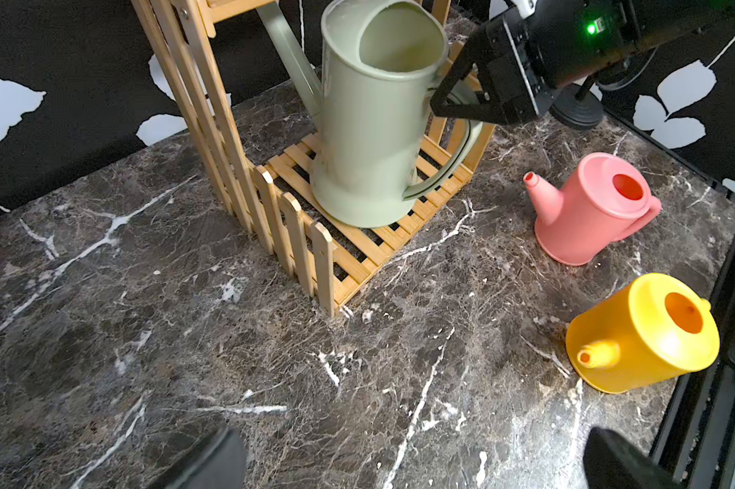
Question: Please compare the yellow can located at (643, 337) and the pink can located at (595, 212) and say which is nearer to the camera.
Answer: yellow can

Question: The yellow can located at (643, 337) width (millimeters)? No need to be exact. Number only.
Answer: 100

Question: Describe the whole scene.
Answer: A large sage-green watering can stands on a slatted wooden rack, with a black robot gripper near its handle. To the right, a pink and a yellow watering can sit on a dark marbled surface. The black backdrop behind them is decorated with white leaf shapes.

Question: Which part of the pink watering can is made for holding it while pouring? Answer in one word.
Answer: Handle

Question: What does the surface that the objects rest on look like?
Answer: Dark brown-grey marble with white veins

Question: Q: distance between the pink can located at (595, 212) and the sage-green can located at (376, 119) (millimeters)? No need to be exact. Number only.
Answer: 279

